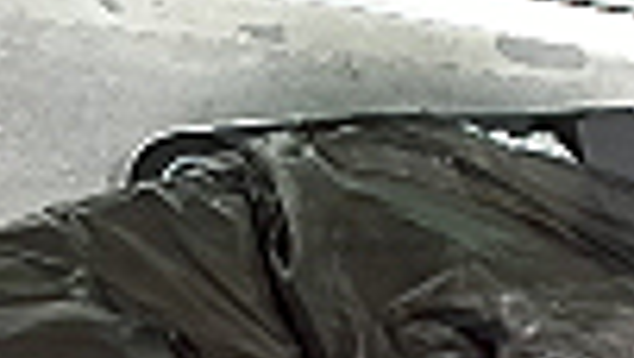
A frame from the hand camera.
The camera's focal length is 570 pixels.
Q: Report the point-to-point distance between the surface at <398, 47> and the surface at <134, 72>. In metres, please.
A: 0.376 meters
Q: What is the distance between the camera and the surface at <116, 135> in metres?
A: 0.739 meters
Q: Depth estimate for the surface at <398, 47>, please. In metres, please.
A: 0.851 meters
Q: depth of the surface at <134, 72>
In metres, please.
A: 0.758 meters
Q: Tell me which of the surface at <304, 72> and the surface at <517, 128> is more distant from the lens.
A: the surface at <304, 72>
Q: Report the depth value at the surface at <379, 15>. In metres, please.
A: 0.852 meters
Q: the depth at the surface at <128, 15> in metres?
A: 0.769 meters
